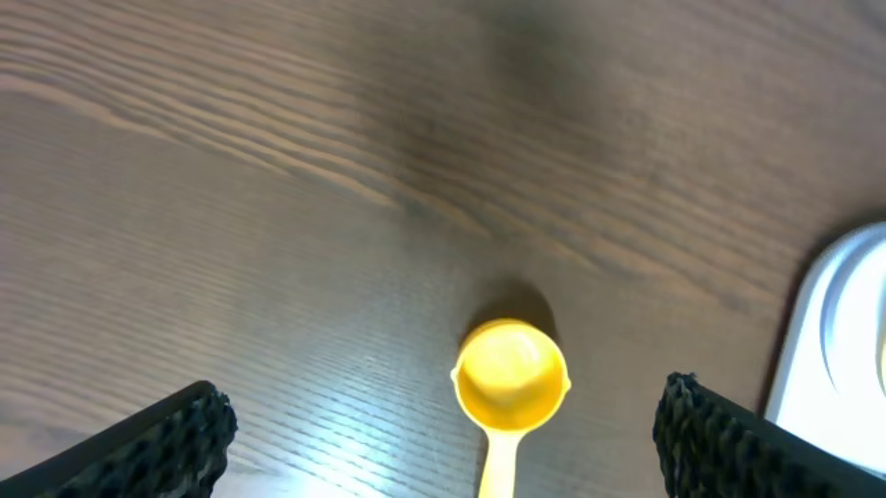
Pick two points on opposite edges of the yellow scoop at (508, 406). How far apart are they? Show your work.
True size ≈ 5.7 cm
Opposite edges: (468, 416), (564, 394)
Size in the image = √((564 − 468)² + (416 − 394)²) = 98 px
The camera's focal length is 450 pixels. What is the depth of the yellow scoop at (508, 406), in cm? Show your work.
Depth = focal length × true size / size in the image = 450 × 5.7 / 98 = 26.2 cm
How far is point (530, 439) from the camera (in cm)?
28.4
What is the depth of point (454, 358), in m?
0.286
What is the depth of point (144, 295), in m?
0.280
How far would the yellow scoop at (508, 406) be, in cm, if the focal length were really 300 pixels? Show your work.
Depth = focal length × true size / size in the image = 300 × 5.7 / 98 = 17.4 cm
